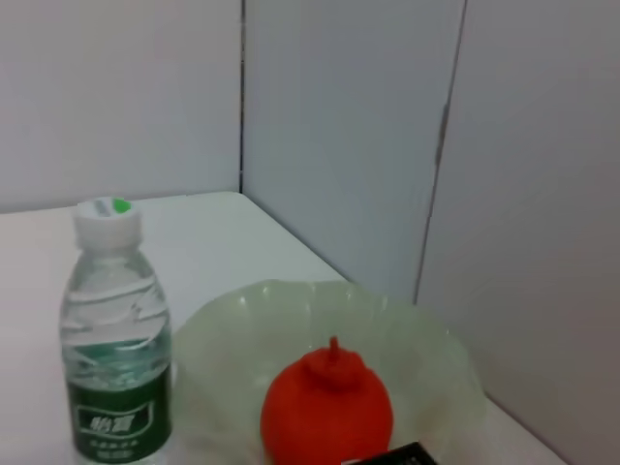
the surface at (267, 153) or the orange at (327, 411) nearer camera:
the orange at (327, 411)
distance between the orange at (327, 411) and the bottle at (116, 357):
13 cm
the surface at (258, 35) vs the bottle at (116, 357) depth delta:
42 cm
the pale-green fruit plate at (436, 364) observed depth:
44 cm
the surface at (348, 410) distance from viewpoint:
37 cm
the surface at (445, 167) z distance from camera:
48 cm
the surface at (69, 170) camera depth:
74 cm
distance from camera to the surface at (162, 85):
75 cm
